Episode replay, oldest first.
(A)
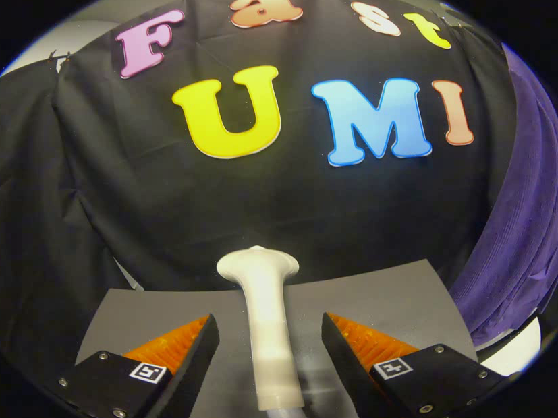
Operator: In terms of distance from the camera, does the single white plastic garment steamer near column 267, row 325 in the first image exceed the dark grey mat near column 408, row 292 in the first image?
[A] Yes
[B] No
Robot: [B] No
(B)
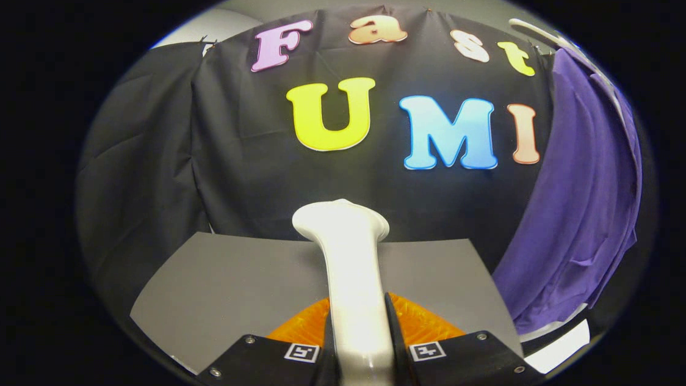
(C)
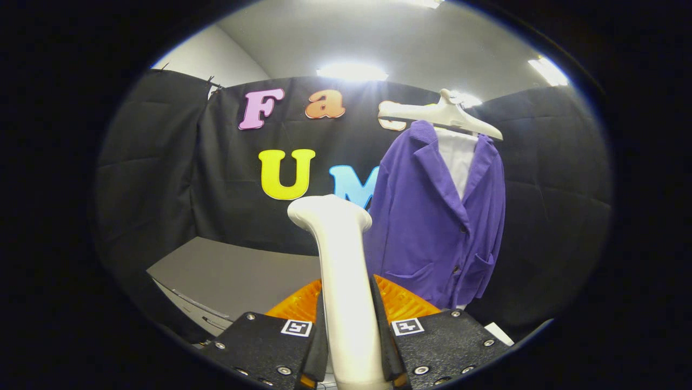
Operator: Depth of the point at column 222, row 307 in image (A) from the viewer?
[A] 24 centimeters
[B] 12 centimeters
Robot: [A] 24 centimeters
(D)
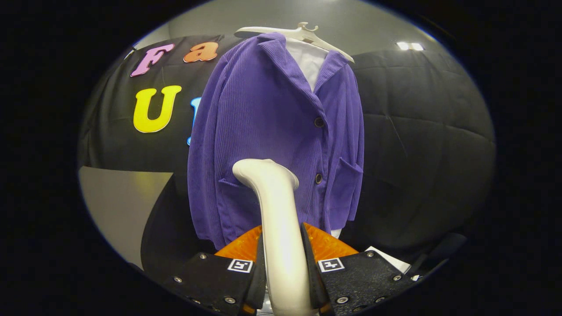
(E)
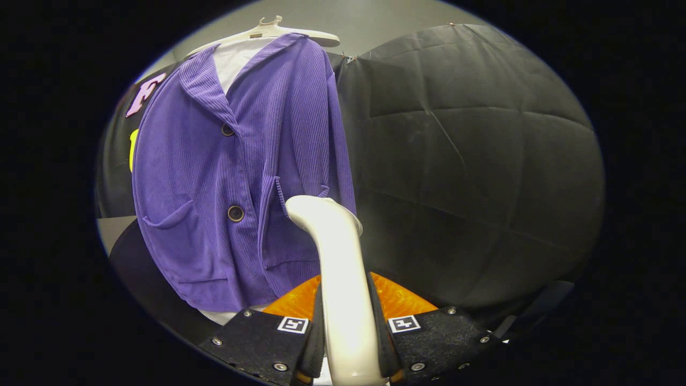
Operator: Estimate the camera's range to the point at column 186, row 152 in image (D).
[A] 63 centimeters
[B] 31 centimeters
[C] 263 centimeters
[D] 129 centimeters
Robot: [A] 63 centimeters
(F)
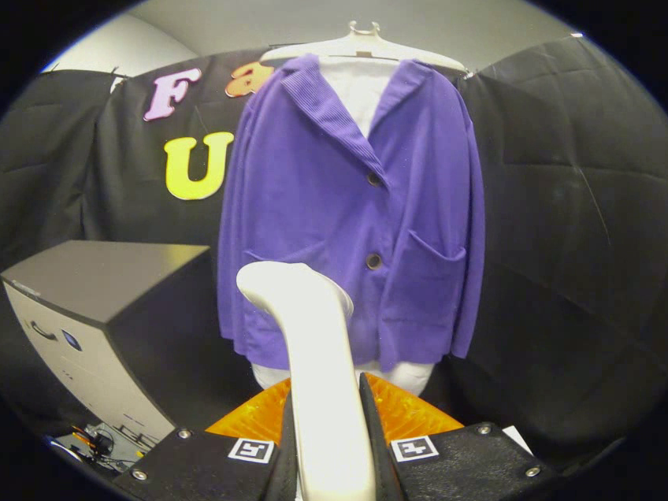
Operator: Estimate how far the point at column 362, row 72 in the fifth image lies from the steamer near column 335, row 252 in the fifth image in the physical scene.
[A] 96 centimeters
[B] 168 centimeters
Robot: [A] 96 centimeters
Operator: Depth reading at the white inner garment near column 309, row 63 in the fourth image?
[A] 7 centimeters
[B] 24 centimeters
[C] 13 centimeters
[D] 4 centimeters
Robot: [B] 24 centimeters
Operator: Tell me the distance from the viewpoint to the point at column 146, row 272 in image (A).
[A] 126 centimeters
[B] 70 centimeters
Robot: [B] 70 centimeters
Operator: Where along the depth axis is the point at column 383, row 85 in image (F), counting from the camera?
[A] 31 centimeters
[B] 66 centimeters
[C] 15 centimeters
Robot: [A] 31 centimeters
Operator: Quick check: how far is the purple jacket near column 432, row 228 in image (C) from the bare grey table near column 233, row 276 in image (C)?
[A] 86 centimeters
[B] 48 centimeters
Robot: [B] 48 centimeters
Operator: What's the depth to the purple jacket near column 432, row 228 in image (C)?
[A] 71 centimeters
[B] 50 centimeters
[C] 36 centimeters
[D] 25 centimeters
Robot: [C] 36 centimeters
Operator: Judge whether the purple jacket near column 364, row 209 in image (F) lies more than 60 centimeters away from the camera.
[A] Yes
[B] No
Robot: [B] No
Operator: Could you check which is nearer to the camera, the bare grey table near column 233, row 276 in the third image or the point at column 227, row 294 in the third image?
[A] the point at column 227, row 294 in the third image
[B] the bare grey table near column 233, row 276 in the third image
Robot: [A] the point at column 227, row 294 in the third image
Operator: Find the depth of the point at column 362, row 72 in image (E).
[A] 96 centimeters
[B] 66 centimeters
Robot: [B] 66 centimeters
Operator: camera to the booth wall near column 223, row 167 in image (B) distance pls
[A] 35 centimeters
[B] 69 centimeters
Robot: [B] 69 centimeters
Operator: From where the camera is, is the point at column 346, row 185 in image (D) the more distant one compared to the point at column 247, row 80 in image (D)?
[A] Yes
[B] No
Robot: [A] Yes
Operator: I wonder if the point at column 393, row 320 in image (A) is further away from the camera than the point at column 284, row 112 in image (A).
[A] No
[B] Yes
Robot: [A] No
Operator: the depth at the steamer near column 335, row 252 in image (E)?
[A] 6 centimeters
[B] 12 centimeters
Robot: [B] 12 centimeters
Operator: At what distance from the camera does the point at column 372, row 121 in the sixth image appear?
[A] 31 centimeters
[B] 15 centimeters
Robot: [A] 31 centimeters
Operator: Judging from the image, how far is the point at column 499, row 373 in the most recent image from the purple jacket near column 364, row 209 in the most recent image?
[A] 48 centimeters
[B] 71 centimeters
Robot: [B] 71 centimeters
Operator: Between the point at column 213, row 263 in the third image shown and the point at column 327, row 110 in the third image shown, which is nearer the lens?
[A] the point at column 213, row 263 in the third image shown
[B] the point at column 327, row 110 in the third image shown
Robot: [A] the point at column 213, row 263 in the third image shown
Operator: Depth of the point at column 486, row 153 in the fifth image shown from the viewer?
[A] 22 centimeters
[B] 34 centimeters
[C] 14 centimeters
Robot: [B] 34 centimeters
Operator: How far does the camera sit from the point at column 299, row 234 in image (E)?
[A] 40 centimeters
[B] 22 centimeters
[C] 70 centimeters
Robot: [B] 22 centimeters
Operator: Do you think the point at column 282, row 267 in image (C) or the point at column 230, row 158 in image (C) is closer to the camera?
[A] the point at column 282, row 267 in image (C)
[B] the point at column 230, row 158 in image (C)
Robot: [A] the point at column 282, row 267 in image (C)
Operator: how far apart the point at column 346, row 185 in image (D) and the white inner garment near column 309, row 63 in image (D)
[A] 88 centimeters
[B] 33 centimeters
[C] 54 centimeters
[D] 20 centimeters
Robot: [B] 33 centimeters
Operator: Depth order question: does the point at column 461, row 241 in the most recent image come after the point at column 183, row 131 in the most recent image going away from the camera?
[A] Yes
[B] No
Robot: [B] No
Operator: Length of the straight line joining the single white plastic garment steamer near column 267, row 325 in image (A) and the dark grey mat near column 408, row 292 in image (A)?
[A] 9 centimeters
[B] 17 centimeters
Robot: [B] 17 centimeters
